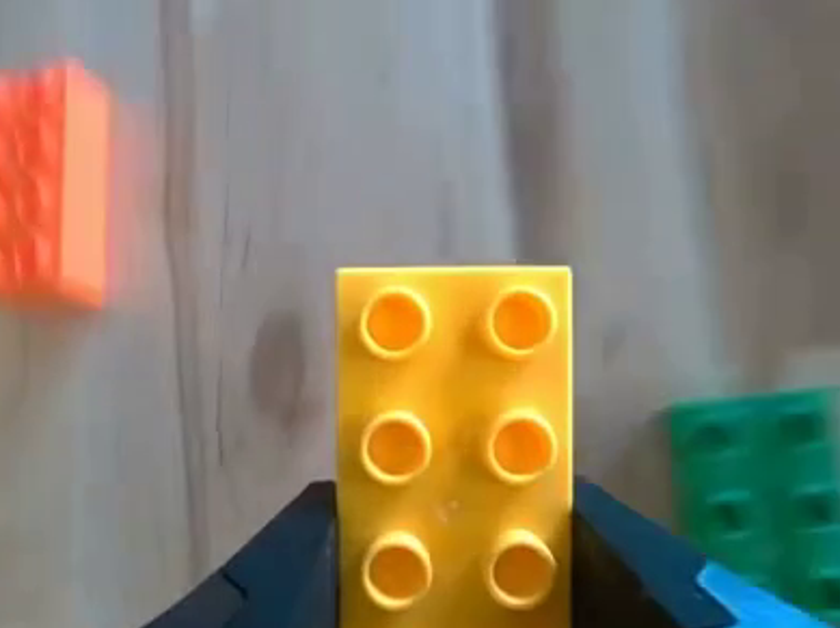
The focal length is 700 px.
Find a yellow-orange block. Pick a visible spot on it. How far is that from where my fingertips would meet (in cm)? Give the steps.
Where the fingertips would meet: at (442, 509), depth ≈ 10.9 cm
Yellow-orange block: at (454, 333), depth ≈ 9.0 cm
Forward = object depth − fingertip depth = 9.0 − 10.9 = -1.9 cm
Right of the fingertips ≈ 0.0 cm
Down from the fingertips ≈ -2.6 cm
Distance = √(forward² + right² + down²) = √((-1.9)² + 0.0² + (-2.6)²) = 3.2 cm
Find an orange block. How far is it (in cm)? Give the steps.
Location: (37, 260)
Opposite edges: (35, 304), (42, 71)
Span in pixels = √((42 − 35)² + (304 − 71)²) = 233 px
Physical span ≈ 6.7 cm
Depth = focal length × physical span / span in pixels = 700 × 6.7 / 233 = 20.1 cm
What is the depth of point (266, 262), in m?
0.196
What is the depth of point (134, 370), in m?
0.203
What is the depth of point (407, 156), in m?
0.189
